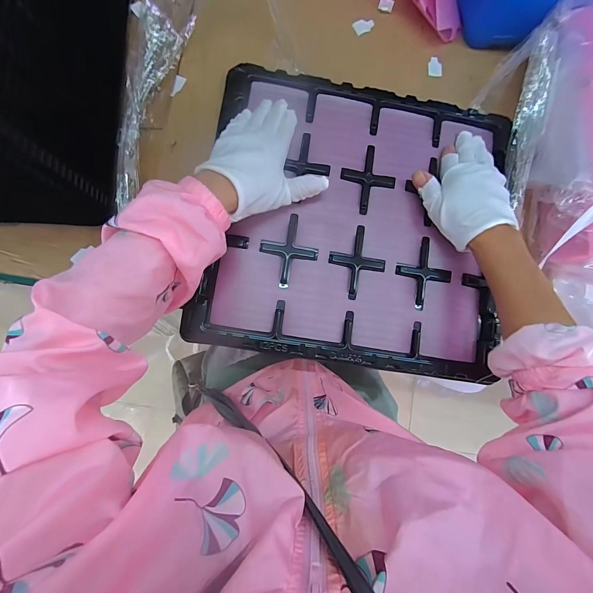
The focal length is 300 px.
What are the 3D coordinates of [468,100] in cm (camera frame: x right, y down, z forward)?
(22.0, -25.1, 38.3)

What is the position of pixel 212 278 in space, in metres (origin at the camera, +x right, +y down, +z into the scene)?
(-0.096, -0.020, 0.341)

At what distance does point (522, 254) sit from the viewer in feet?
0.98

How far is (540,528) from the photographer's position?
0.593 feet

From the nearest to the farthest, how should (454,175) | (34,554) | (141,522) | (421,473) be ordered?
1. (34,554)
2. (141,522)
3. (421,473)
4. (454,175)

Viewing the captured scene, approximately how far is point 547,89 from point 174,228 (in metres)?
0.43

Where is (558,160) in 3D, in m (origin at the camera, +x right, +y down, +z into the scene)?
(0.289, -0.151, 0.330)

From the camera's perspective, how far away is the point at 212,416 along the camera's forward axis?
0.44 m

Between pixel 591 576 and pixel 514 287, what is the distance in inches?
8.22

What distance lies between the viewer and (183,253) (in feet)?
0.84

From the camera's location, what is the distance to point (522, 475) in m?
0.23

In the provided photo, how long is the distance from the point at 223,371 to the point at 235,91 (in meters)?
0.42

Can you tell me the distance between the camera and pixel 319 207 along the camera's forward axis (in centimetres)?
36.2

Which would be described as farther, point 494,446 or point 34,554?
point 494,446

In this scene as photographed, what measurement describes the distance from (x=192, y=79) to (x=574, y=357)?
1.626ft

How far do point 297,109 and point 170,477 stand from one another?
0.40 metres

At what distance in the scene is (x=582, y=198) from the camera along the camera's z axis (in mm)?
304

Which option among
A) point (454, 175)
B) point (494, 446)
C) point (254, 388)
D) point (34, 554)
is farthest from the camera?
point (254, 388)

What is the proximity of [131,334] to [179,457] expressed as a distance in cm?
10.7

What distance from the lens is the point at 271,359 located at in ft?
1.64

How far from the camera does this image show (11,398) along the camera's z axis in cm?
17.2

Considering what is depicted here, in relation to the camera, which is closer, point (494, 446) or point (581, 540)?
point (581, 540)

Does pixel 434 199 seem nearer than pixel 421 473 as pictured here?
No
